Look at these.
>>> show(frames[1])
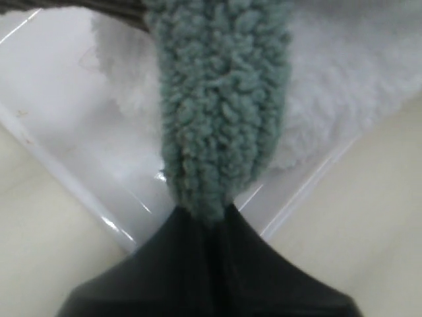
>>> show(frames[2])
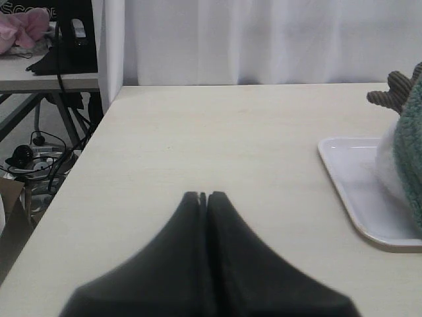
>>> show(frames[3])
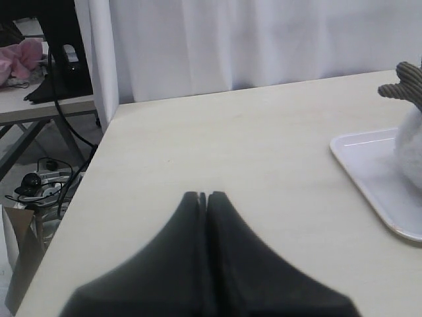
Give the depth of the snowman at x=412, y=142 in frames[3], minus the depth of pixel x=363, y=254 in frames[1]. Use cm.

14.9 cm

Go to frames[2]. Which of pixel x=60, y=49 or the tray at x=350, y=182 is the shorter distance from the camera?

the tray at x=350, y=182

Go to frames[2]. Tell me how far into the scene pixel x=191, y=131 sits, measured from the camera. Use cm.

~54.5 cm

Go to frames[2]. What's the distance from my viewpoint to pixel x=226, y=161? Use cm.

~47.3 cm

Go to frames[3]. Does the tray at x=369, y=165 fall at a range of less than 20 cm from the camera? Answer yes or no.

no

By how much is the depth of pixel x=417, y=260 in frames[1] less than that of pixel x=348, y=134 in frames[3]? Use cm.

29.2 cm

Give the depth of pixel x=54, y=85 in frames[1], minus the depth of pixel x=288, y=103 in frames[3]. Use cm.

-40.8 cm

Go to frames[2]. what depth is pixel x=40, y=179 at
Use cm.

~141.3 cm

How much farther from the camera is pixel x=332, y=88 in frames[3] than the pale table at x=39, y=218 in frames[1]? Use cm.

44.8 cm

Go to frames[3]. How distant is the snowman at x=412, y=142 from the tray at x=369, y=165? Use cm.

~9.5 cm

